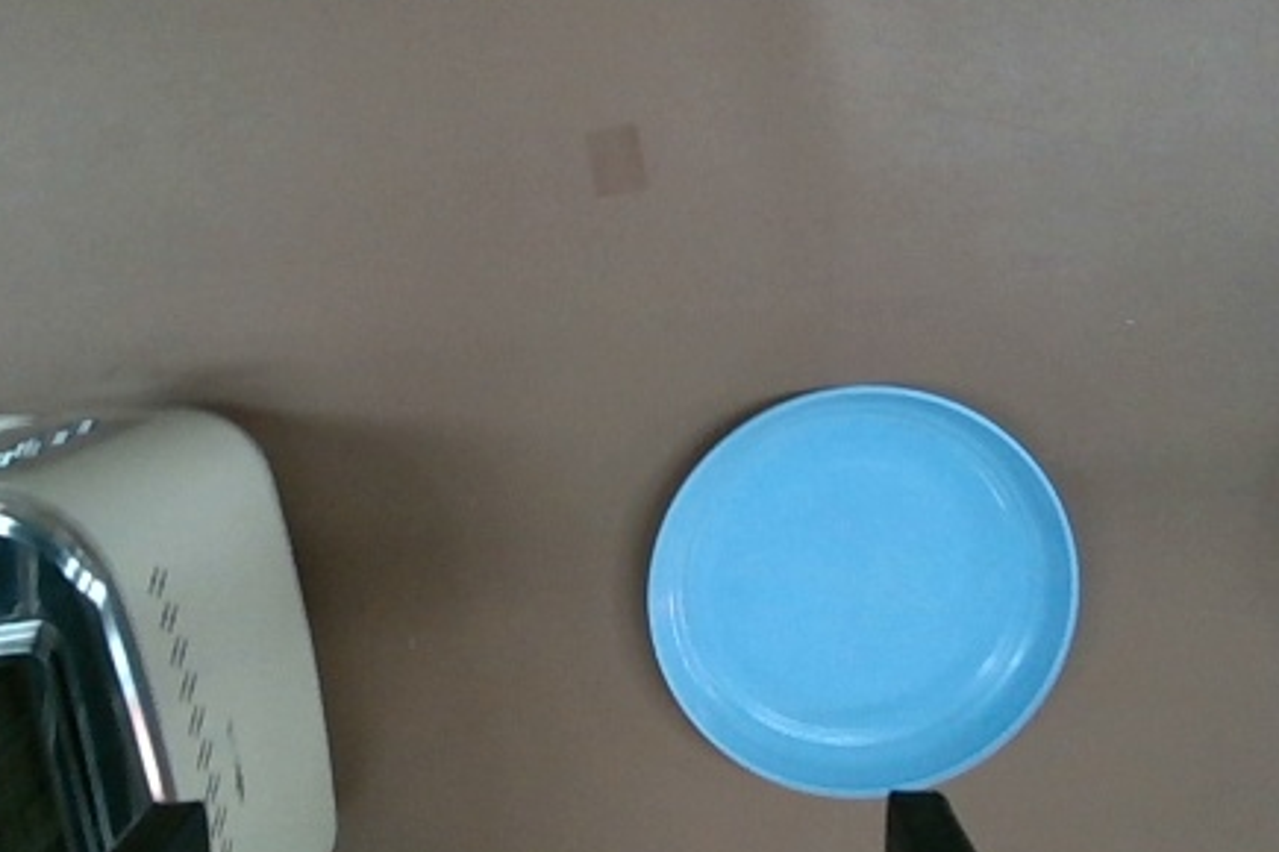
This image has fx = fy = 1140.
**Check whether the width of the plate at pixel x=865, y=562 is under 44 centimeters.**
yep

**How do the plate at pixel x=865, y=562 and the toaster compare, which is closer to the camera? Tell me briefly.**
The toaster, I think.

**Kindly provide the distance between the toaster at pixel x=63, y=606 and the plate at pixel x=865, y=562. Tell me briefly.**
Roughly 34.2 centimeters in a straight line.

